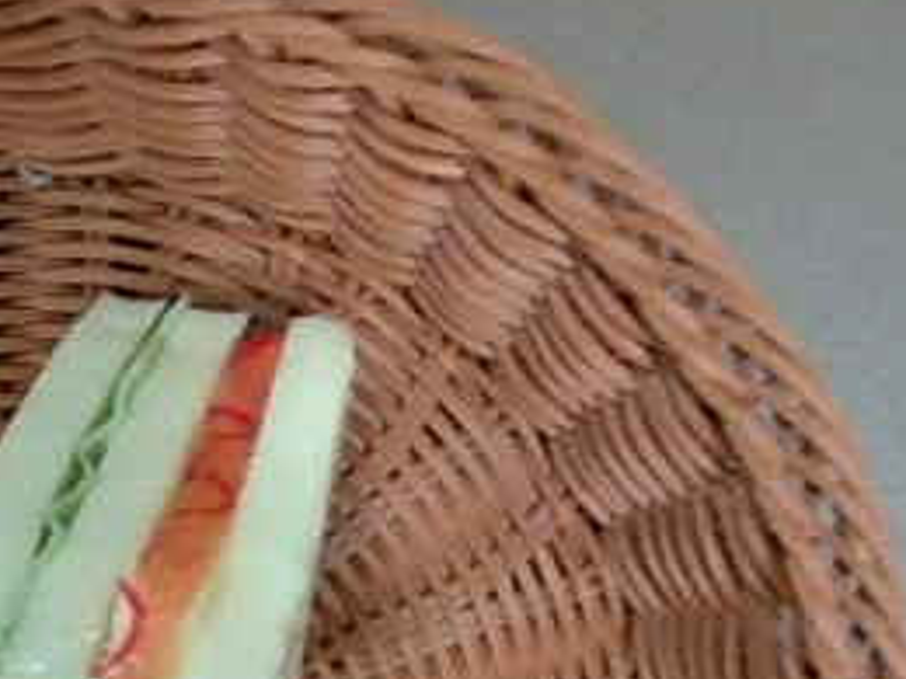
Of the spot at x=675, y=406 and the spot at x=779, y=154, the spot at x=779, y=154 is lower.
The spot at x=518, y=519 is 1.6 centimeters above the table.
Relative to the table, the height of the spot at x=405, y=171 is 4.3 centimeters.
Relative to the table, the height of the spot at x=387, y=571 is 1.9 centimeters.
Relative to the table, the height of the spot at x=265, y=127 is 3.6 centimeters.
